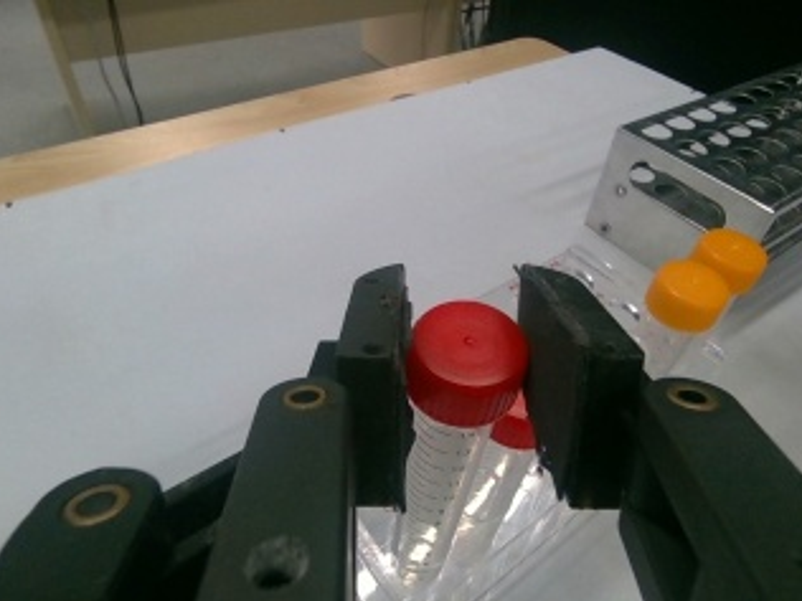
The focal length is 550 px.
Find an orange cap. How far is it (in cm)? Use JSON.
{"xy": [689, 295], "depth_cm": 15.5}
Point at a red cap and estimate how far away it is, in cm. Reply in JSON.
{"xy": [468, 356], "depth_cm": 9.6}
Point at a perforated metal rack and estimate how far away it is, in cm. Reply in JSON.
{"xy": [755, 161], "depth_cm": 31.4}
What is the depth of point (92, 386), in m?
0.266
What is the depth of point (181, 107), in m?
1.914
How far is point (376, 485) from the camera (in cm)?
8.0
